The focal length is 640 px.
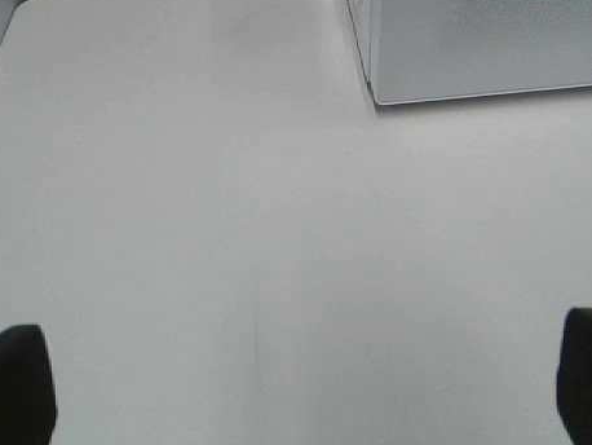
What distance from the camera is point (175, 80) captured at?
59.3 centimetres

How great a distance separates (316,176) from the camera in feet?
1.63

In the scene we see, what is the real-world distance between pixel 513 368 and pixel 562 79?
26.4 cm

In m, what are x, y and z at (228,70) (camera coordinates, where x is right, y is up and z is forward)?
(-0.064, 0.144, 0.597)

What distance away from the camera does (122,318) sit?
0.42m

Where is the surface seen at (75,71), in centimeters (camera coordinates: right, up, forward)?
(-21.3, 14.6, 61.4)

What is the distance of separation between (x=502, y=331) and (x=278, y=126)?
25.0 cm

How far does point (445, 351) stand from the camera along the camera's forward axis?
391 mm

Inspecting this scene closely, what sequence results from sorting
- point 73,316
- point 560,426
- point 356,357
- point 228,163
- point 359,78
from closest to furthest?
point 560,426 → point 356,357 → point 73,316 → point 228,163 → point 359,78

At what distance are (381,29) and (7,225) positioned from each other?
319mm

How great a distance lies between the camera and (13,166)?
1.745 ft

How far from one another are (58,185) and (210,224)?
0.14 m

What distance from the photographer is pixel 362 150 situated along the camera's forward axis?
0.51 meters

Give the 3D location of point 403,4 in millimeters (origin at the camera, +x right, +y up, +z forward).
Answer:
(77, 156, 450)

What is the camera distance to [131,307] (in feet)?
1.41

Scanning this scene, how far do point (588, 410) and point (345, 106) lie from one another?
0.46m

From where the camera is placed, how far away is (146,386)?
39.2 centimetres

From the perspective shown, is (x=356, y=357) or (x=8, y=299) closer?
(x=356, y=357)

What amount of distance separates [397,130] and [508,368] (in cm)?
22.0

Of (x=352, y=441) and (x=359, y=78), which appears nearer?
(x=352, y=441)

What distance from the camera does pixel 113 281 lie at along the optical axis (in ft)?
1.46

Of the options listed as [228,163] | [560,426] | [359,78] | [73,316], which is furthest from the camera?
[359,78]

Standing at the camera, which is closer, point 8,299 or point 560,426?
point 560,426
